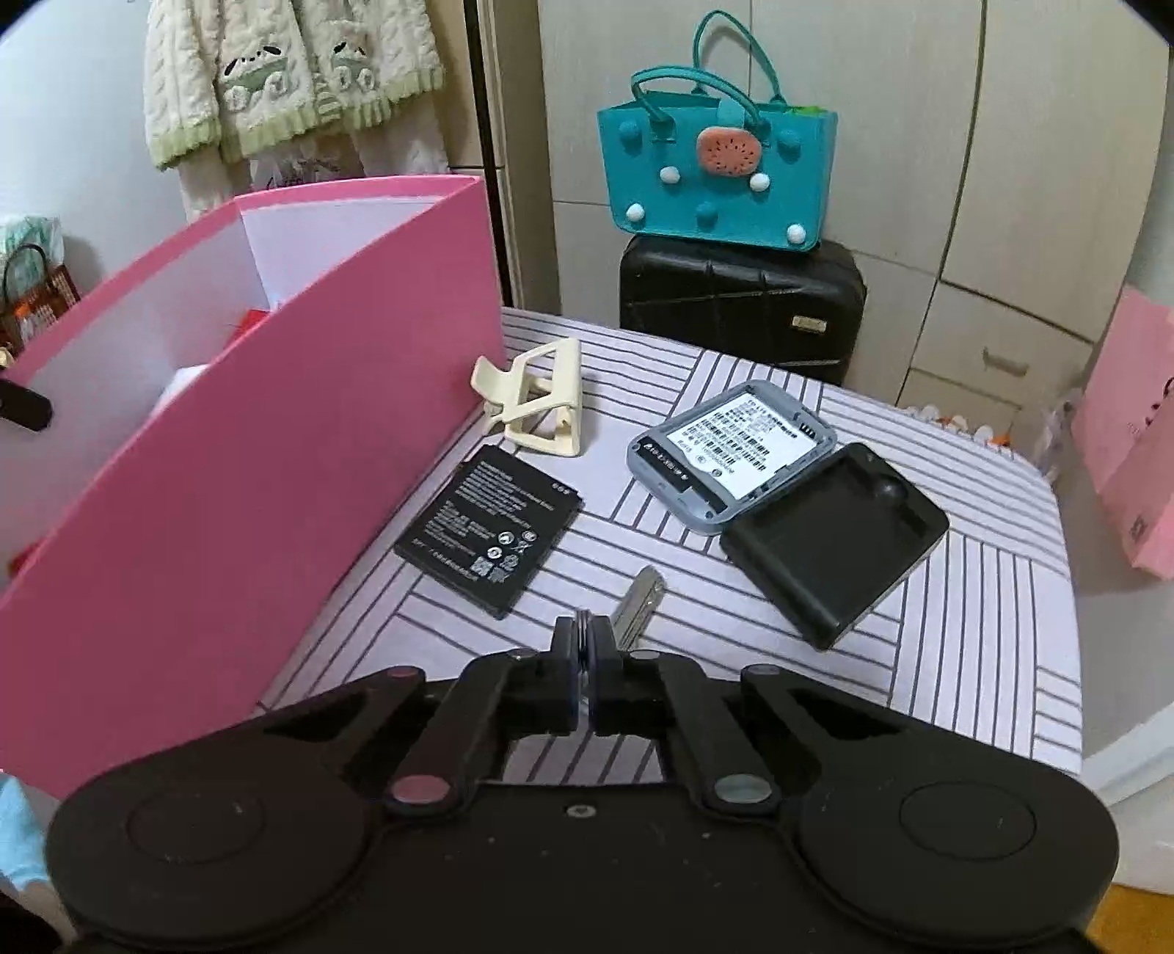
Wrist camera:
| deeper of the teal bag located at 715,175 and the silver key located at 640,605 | teal bag |
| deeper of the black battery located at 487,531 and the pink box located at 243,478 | black battery |
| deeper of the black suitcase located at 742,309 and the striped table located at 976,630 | black suitcase |
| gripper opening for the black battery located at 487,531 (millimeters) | 52 |
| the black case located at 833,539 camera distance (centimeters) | 20.2 |
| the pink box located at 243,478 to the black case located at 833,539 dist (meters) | 0.214 |
